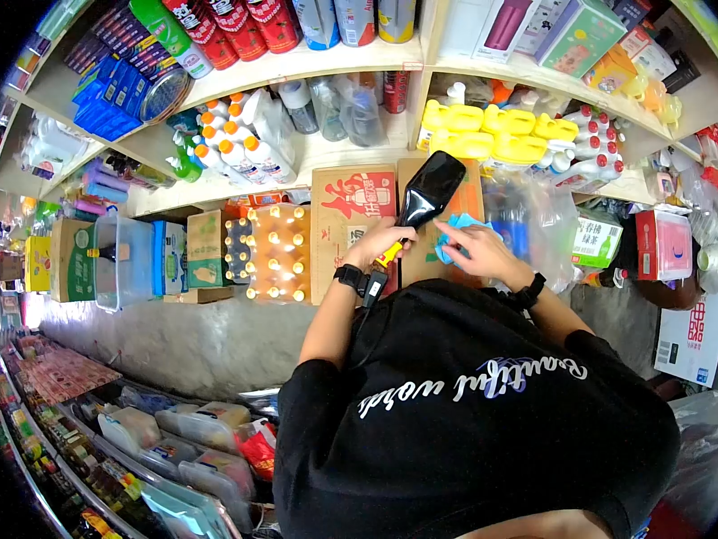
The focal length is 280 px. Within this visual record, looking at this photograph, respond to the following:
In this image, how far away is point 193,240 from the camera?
946mm

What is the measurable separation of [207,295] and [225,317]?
0.925ft

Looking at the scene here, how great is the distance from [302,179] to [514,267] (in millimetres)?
613

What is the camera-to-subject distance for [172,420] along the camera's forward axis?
1004 mm

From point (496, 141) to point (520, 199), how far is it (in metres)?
0.18

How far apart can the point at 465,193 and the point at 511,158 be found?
178mm

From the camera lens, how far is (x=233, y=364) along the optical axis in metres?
1.38

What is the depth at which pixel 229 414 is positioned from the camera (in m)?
1.09

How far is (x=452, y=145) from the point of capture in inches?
21.29

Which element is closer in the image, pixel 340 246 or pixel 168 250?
pixel 340 246

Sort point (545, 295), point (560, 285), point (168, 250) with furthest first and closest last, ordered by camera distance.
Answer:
point (168, 250) > point (560, 285) > point (545, 295)

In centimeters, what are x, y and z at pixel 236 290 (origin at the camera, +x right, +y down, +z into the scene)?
(-68.1, 11.3, 141.6)

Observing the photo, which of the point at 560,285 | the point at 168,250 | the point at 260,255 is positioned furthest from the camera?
the point at 168,250

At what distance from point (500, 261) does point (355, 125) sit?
0.49 m

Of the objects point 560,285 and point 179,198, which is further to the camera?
point 179,198

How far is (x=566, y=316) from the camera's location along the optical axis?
1.154 feet

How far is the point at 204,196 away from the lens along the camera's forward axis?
78.8 centimetres

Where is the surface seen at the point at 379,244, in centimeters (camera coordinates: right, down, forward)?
(3.6, -4.4, 49.7)

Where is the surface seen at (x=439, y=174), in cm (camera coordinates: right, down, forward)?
(15.3, -18.4, 49.3)

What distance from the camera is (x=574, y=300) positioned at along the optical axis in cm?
109.6

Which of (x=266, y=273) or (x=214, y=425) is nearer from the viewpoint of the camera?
(x=266, y=273)

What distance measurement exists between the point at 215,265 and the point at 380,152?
0.72m

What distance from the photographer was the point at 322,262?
1.922ft
